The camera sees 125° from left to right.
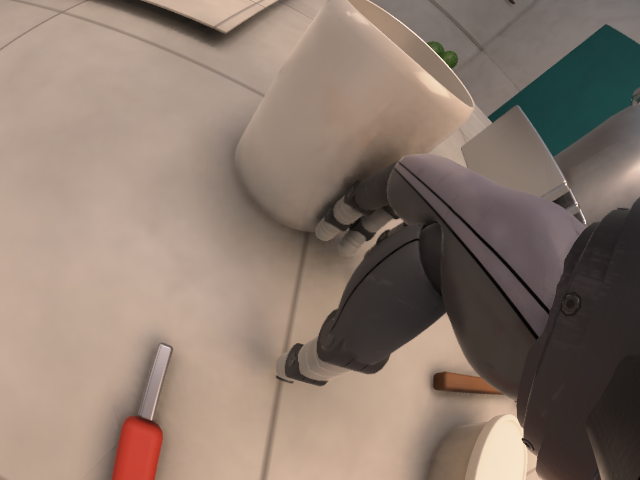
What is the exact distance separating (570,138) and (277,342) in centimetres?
280.3

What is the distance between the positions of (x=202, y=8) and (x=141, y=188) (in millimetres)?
255

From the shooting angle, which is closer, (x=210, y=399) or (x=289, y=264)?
(x=210, y=399)

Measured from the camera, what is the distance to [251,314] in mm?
166

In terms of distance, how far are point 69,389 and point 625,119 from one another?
710 millimetres

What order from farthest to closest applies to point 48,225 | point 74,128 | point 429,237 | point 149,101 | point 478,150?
point 478,150 → point 149,101 → point 74,128 → point 48,225 → point 429,237

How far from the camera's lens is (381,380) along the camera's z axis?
0.194m

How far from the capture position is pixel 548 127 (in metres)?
1.964

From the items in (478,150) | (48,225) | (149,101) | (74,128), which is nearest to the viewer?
(48,225)

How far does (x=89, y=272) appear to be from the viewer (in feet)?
0.398

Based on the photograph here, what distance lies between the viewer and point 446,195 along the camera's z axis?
3.01 inches

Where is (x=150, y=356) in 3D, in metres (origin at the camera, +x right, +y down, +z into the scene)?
(-0.086, 0.059, 0.124)

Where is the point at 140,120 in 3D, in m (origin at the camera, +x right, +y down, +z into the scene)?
(-0.132, -0.088, 0.175)

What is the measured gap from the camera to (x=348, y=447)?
15.6 cm

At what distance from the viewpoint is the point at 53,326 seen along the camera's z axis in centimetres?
9.9

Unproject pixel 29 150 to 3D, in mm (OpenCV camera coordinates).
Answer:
(-189, -58, 117)

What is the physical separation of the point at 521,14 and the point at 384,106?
4955mm

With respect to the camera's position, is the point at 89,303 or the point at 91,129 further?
the point at 91,129

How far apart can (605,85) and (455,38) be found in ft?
8.004

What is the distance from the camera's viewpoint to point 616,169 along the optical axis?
26.8 centimetres

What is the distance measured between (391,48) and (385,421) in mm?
226

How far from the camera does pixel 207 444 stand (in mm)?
117

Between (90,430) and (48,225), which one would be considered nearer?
(90,430)
